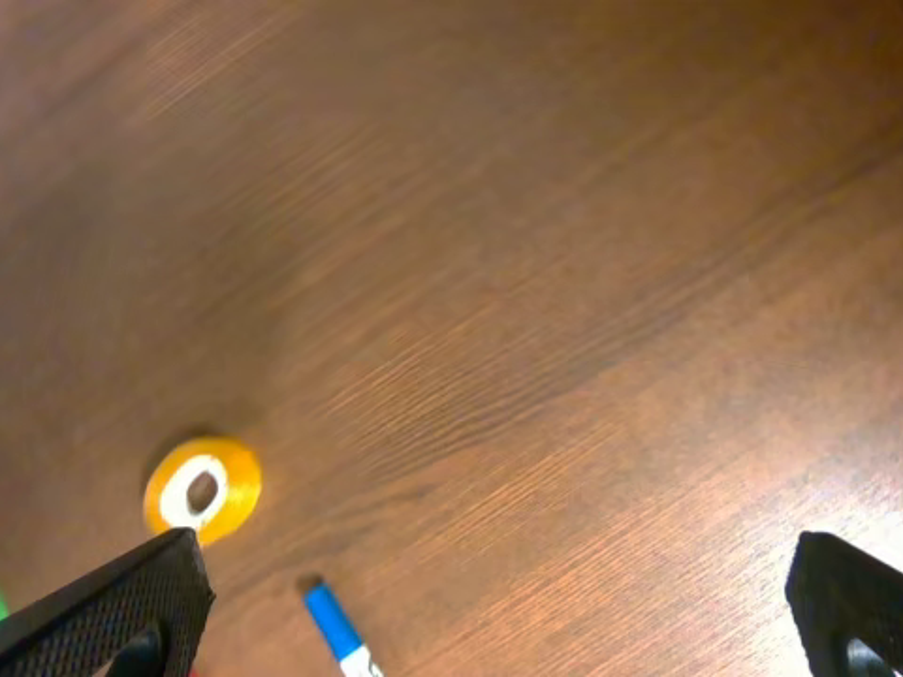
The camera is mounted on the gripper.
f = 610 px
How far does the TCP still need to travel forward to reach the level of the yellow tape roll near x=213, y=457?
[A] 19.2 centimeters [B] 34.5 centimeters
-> A
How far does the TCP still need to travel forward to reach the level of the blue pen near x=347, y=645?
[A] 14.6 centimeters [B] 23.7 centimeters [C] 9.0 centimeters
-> A
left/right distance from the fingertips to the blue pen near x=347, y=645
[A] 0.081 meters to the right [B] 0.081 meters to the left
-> B
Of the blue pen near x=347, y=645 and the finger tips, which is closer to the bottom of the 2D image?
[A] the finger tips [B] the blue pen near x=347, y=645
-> B
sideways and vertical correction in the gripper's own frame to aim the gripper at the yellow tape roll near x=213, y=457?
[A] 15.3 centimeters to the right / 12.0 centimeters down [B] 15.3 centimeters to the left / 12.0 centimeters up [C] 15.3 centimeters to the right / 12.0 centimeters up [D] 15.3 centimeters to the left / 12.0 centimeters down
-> D
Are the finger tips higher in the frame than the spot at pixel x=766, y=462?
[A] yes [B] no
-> B
